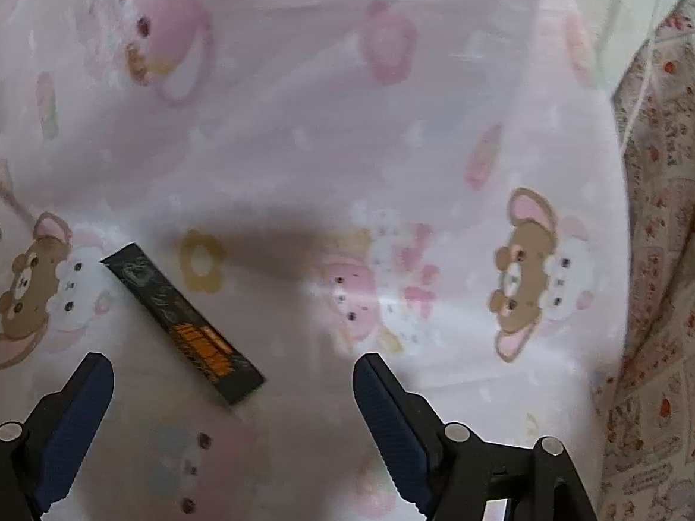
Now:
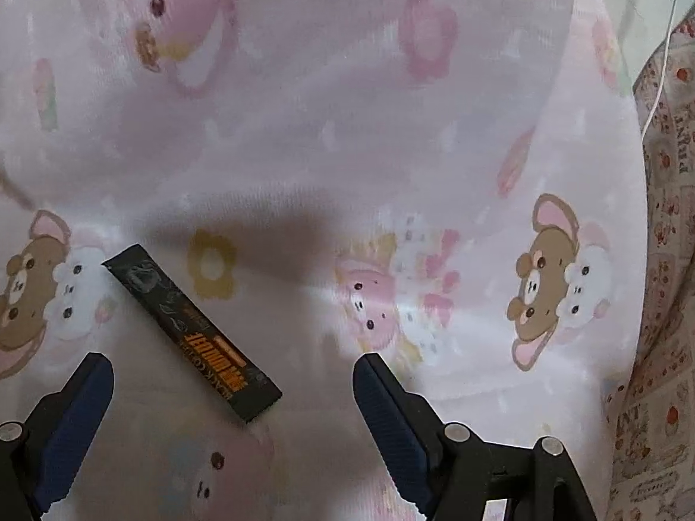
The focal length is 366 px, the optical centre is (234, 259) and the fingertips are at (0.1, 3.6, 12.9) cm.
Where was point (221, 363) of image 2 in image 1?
[208, 350]
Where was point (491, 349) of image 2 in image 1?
[473, 340]
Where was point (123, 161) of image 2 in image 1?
[117, 167]
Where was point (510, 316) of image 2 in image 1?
[492, 308]
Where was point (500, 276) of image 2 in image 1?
[480, 268]
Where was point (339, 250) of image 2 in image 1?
[319, 245]
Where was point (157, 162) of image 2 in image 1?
[148, 167]
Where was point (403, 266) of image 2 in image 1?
[380, 259]
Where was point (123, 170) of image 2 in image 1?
[118, 175]
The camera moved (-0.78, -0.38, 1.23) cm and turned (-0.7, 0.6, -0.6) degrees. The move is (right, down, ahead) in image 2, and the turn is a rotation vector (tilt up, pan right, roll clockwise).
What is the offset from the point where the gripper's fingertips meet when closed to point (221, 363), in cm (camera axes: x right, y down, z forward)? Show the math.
Match in image 1: (208, 350)
Lens distortion: small
Corrected for the turn = (208, 350) rotated by (0.7, -0.6, 0.6) degrees = (203, 345)
Parallax in x = 203 - 221 = -18 px
Pixels from centre = 203 - 234 = -31 px
Depth = (focal length × move right - pixels from centre × move ahead) / parallax = (366 × (-0.78) - (-31) × 1.23) / (-18) = (-285.48 - (-38.13)) / (-18) = -247.35 / (-18) = 13.7 cm
Right of the camera = (x - centre x) × depth / focal length = (221 - 234) × 13.7 / 366 = -0.5 cm
Down from the camera = (y - centre y) × depth / focal length = (363 - 259) × 13.7 / 366 = 3.9 cm
From the fingertips = (right, down, depth) - fingertips = (-0.5, 3.9, 13.7) - (0.1, 3.6, 12.9) = (-0.6, 0.3, 0.8) cm
Between the fingers? maybe
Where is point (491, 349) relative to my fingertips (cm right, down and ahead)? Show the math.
Match in image 1: (473, 340)
Lens distortion: too large to triangulate
Estimated depth ≈ 15.1 cm
Right of the camera ≈ 13.4 cm
Down from the camera ≈ 4.7 cm
From the fingertips = (right, down, depth) - fingertips = (13.4, 4.7, 15.1) - (0.1, 3.6, 12.9) = (13.3, 1.1, 2.2) cm
Between the fingers? no
